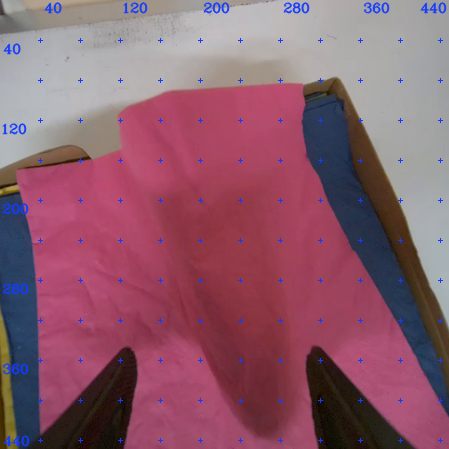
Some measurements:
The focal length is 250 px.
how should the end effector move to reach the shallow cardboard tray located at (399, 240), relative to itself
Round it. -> I can touch the shallow cardboard tray located at (399, 240) with my fingertips by moving 10 centimeters right, 2 centimeters up and 5 centimeters forward.
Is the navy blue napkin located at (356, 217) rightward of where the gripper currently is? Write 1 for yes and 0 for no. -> 1
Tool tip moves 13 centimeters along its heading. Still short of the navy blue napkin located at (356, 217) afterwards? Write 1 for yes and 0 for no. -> 0
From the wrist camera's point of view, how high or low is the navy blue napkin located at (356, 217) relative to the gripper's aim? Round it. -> In the eye-in-hand camera, the up/down gap between the gripper's aim and the navy blue napkin located at (356, 217) is 3 centimeters up.
